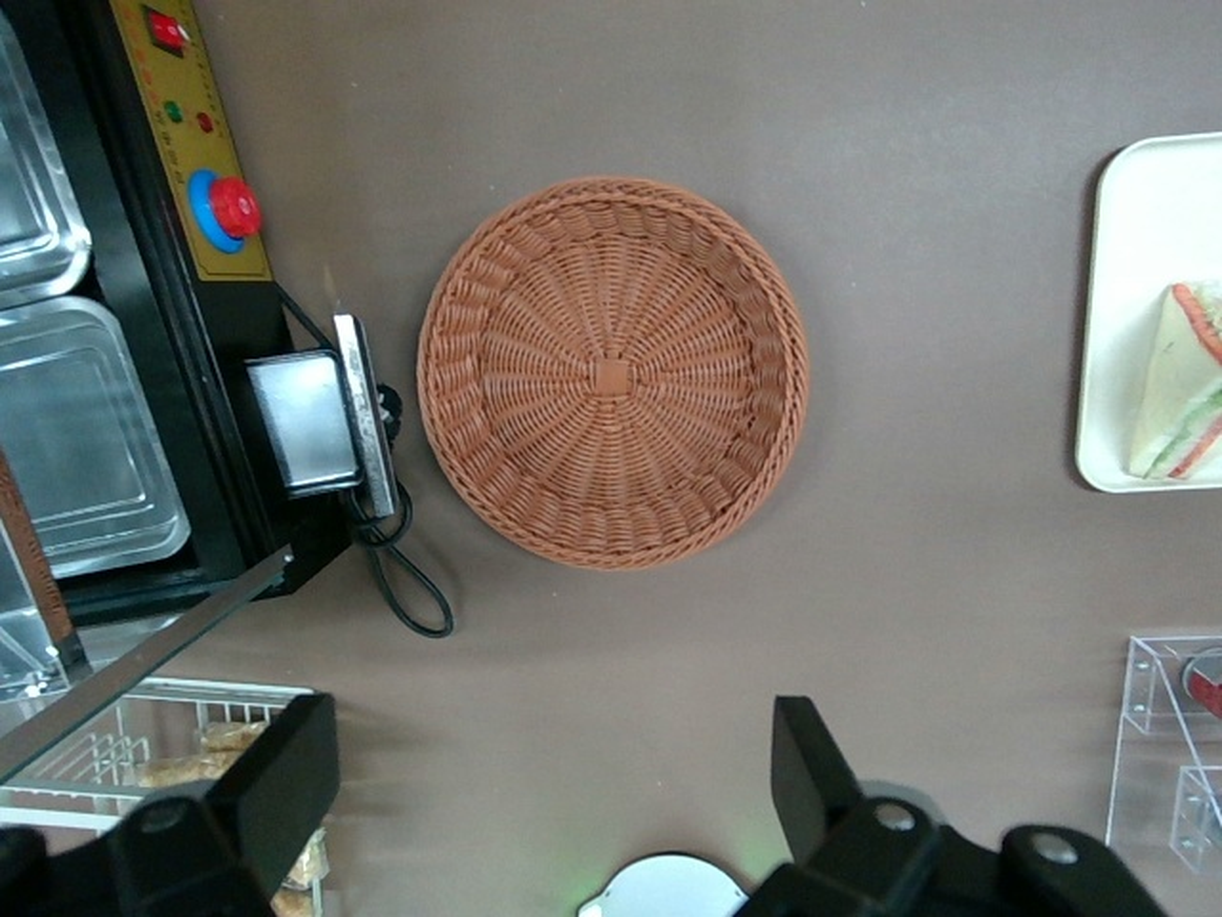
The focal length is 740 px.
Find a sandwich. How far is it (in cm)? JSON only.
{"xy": [1175, 383], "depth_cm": 53.8}
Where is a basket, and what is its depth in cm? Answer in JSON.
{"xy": [611, 373], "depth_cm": 58.7}
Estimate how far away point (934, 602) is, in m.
0.63
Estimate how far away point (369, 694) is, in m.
0.70
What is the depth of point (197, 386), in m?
0.49
